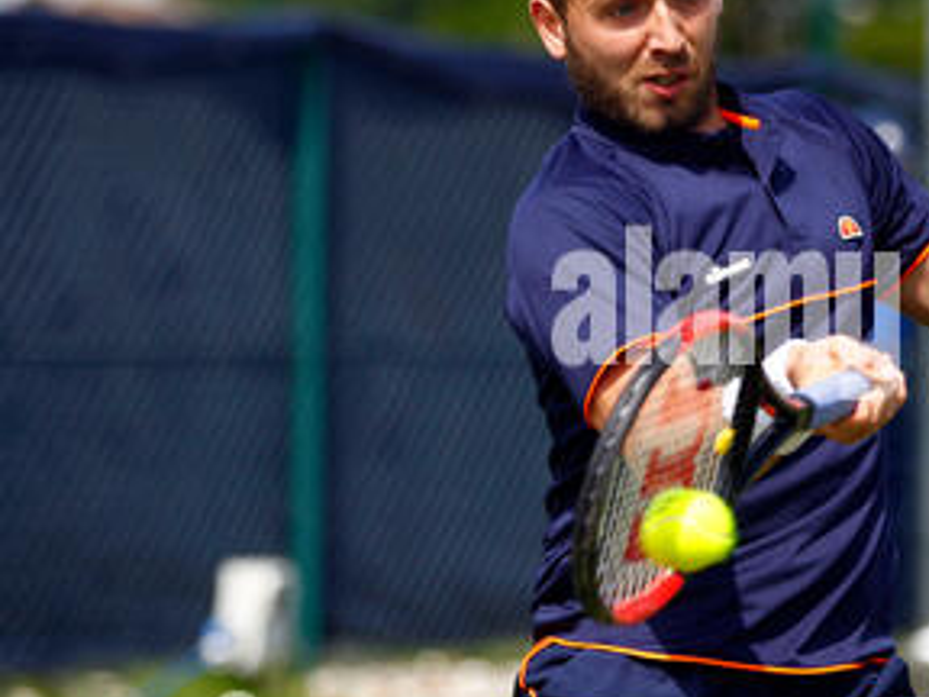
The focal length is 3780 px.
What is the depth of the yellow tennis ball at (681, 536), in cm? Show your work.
Endpoints: (638, 531), (737, 531)
Physical size ~ 12.0 cm
Size in pixels = 737 - 638 = 99 px
Distance from the camera = focal length * physical size / size in pixels = 3780 * 12.0 / 99 = 458.2 cm
